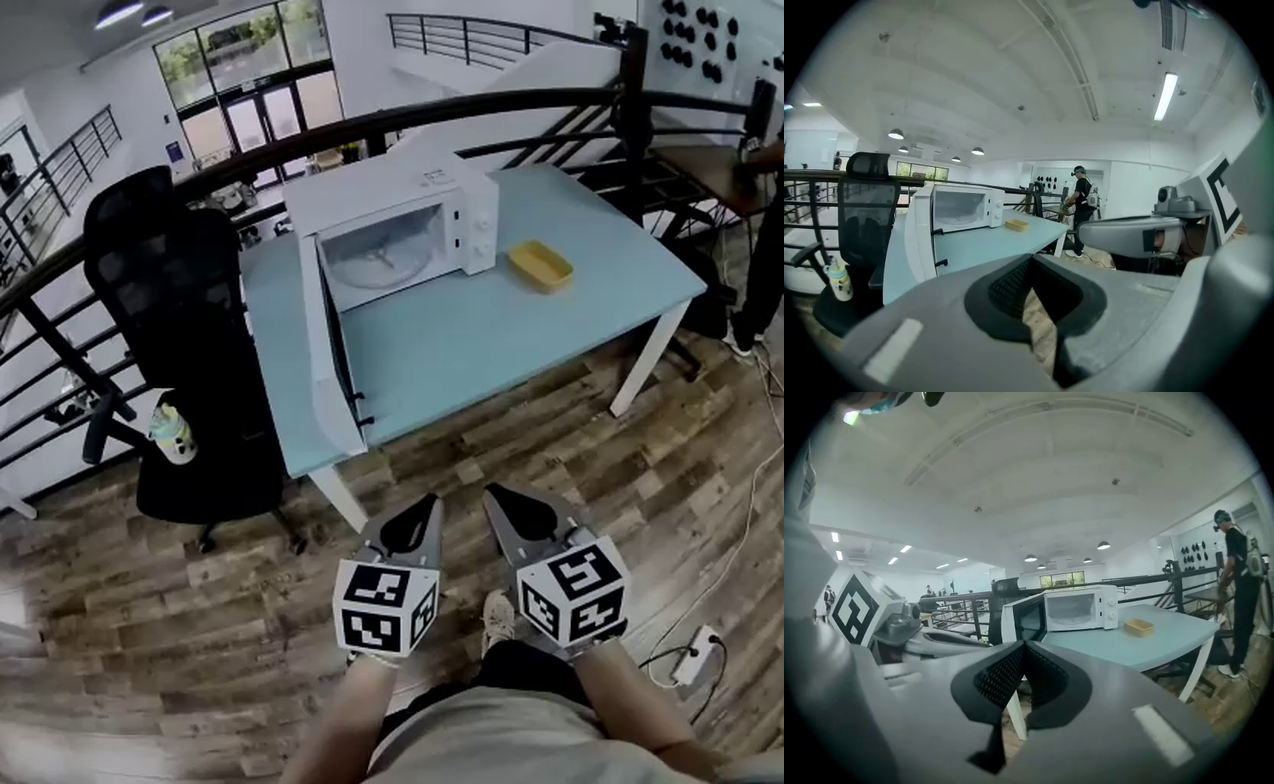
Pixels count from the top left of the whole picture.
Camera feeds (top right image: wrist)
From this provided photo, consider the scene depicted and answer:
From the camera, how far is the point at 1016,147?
4426 mm

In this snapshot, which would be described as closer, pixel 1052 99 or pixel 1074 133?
pixel 1052 99

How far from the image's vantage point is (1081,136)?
3144 mm

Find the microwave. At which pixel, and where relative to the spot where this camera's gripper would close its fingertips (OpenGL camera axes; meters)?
(962, 209), offset (-0.523, -0.041, -0.686)

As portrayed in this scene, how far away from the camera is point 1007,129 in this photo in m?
4.402

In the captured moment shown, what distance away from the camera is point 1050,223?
41.06 inches

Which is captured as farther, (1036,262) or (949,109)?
(949,109)

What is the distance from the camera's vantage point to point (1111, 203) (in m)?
2.871

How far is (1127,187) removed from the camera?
2.641 meters

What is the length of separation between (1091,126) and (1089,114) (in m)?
0.438

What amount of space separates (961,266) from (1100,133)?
399.4cm

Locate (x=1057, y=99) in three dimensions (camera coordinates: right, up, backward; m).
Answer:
(0.723, 2.610, -2.513)

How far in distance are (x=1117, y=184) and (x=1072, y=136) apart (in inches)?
77.94

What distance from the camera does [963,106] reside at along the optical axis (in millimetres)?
2881

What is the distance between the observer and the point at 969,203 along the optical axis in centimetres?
77.3

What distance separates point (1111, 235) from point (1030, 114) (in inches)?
168.36

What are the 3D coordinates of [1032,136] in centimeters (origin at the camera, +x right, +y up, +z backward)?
(7.1, 227.4, -402.4)

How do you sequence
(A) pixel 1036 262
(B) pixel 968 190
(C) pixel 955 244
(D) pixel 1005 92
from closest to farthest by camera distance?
(A) pixel 1036 262 → (C) pixel 955 244 → (B) pixel 968 190 → (D) pixel 1005 92
